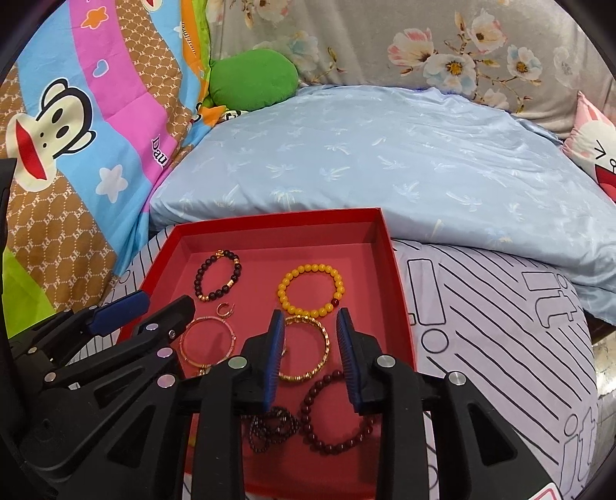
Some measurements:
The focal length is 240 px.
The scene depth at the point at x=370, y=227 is 9.7 in.
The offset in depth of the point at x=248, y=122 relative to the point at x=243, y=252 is 11.7 in.
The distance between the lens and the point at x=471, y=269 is 8.6 in.
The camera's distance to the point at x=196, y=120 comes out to 20.1 in.
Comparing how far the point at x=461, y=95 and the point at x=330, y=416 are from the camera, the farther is the point at x=461, y=95.
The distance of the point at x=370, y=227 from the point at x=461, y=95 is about 35.8 in.
